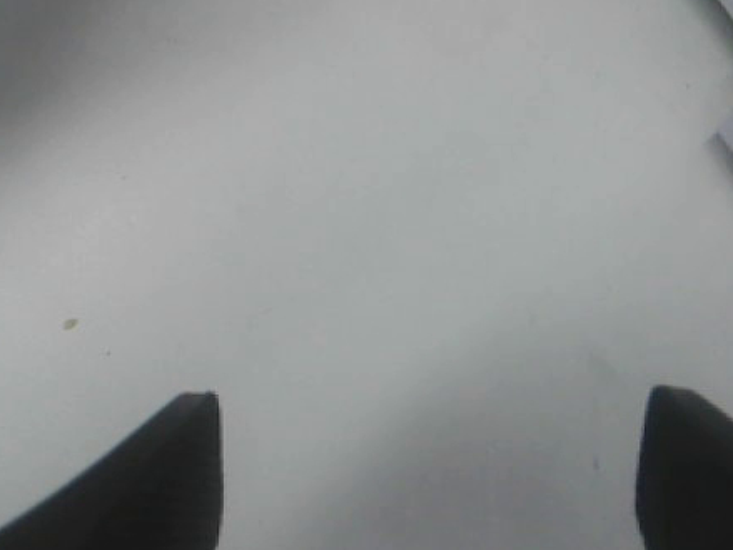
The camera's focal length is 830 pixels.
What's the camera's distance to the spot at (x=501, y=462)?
300 mm
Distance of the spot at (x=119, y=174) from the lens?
292 mm
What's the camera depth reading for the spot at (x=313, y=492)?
290 mm
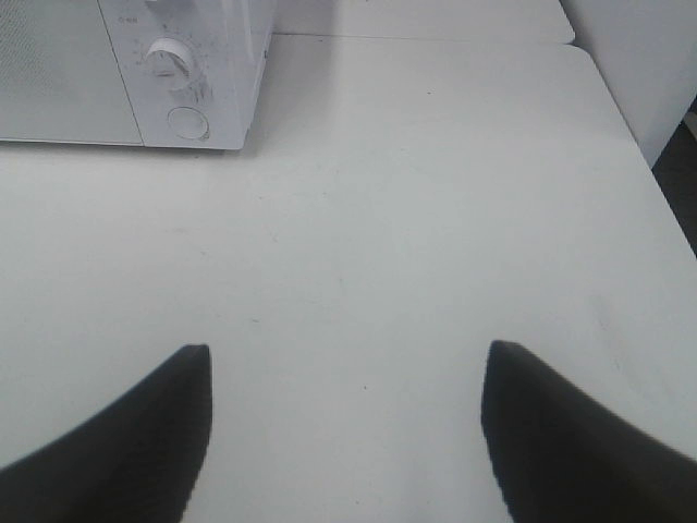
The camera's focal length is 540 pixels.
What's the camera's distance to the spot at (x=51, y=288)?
428 mm
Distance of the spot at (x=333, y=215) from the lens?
487 mm
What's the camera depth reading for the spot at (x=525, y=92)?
623 mm
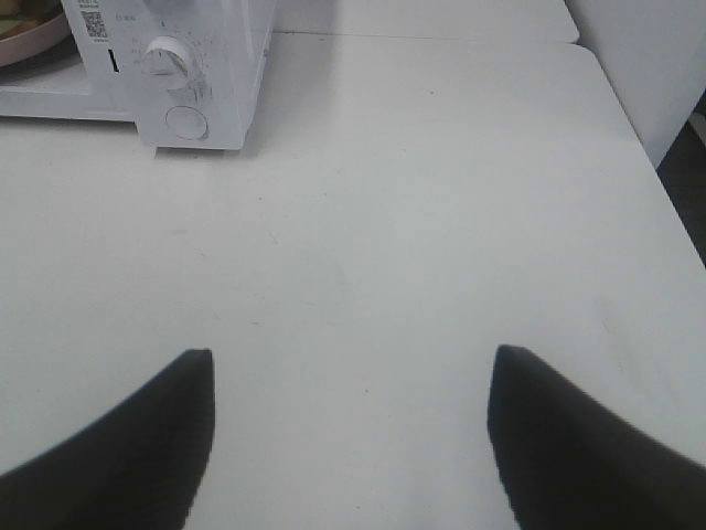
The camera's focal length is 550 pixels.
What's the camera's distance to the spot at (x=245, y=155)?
535 mm
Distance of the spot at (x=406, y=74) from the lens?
638 mm
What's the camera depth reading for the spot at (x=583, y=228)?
491 mm
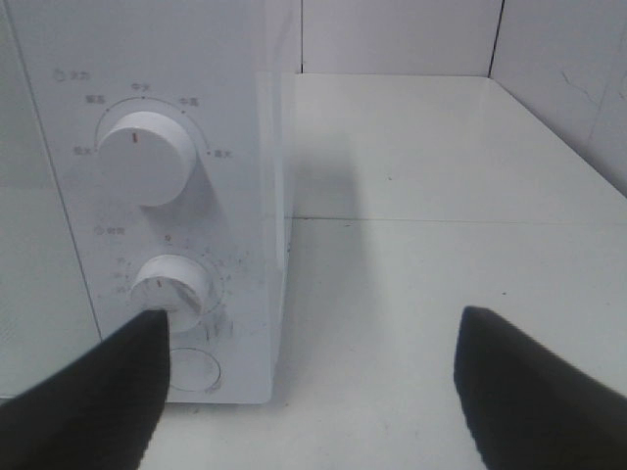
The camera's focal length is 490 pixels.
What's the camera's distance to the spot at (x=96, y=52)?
196 mm
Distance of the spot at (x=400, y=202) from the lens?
564 mm
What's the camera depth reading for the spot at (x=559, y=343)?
378 mm
